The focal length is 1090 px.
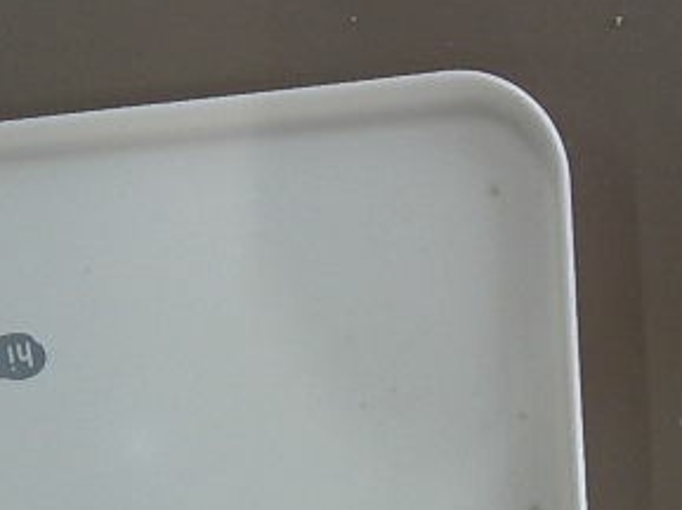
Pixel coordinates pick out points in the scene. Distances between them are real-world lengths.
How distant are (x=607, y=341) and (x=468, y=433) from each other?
5.1 cm

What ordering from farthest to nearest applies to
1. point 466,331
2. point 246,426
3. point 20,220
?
point 20,220
point 246,426
point 466,331

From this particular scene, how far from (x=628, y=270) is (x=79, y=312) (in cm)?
18.8

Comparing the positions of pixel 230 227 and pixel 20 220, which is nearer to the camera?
pixel 230 227

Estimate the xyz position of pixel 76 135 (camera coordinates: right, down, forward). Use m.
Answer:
(-0.088, -0.040, 0.384)

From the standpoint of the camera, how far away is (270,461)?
35.4cm

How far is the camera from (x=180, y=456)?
14.45 inches

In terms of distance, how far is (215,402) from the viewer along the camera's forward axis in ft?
1.188

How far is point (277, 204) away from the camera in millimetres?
355

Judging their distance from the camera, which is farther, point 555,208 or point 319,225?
point 319,225

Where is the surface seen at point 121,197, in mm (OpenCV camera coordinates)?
(-73, -19, 379)

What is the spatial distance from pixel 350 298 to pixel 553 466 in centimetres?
8.2

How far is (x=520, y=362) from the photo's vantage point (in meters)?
0.321

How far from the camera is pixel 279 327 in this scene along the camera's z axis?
0.354 m

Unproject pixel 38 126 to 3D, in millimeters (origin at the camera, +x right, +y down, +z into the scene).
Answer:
(-102, -44, 389)

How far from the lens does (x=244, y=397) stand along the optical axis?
35.8 centimetres

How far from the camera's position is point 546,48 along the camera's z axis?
32.2cm

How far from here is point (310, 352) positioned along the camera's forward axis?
1.145 ft

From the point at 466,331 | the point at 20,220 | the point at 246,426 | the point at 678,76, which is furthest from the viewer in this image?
the point at 20,220

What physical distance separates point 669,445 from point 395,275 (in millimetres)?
97

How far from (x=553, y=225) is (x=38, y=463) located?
198 millimetres

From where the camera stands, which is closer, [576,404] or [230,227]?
[576,404]

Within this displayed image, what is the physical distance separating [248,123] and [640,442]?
15.9 centimetres
